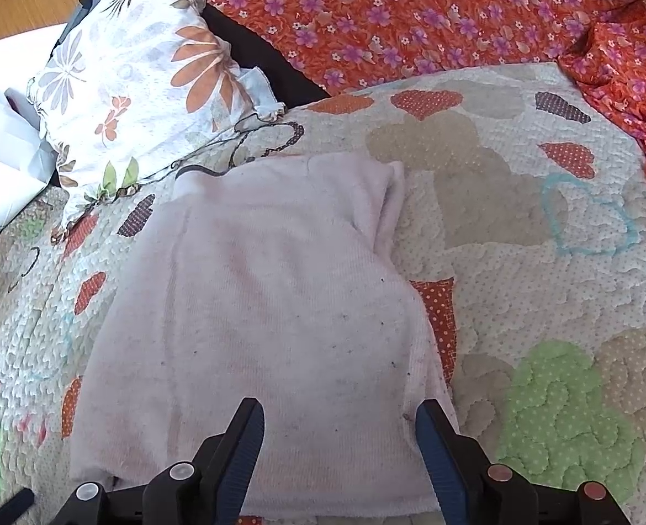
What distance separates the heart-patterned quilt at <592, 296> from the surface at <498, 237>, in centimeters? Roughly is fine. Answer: 8
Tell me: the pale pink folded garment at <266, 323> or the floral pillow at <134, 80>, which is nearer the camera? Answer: pale pink folded garment
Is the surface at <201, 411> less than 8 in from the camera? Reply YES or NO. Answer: YES
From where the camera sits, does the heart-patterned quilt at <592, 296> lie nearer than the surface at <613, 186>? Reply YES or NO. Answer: YES
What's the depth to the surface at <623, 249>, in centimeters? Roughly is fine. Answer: 18
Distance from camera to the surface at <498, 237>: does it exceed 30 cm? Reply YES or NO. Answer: NO
